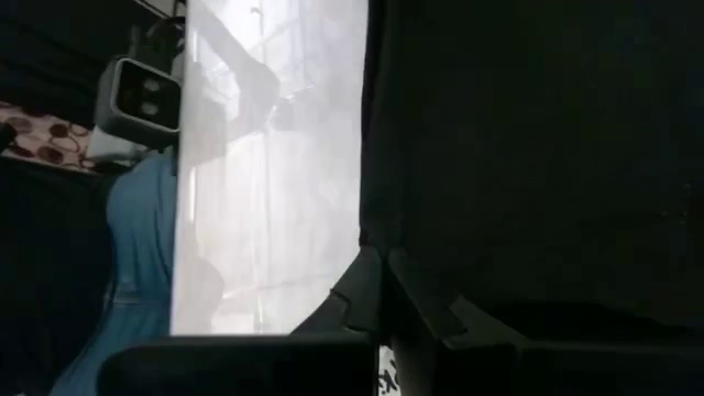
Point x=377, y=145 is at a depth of 14 cm.
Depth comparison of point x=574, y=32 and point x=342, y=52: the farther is point x=342, y=52.
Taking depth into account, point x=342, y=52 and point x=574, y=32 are 9 cm apart.
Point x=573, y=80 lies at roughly 12 cm from the camera.
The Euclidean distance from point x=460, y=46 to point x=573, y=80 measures 4 cm.
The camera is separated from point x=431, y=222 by 13 cm.
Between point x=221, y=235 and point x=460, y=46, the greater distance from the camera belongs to point x=221, y=235.
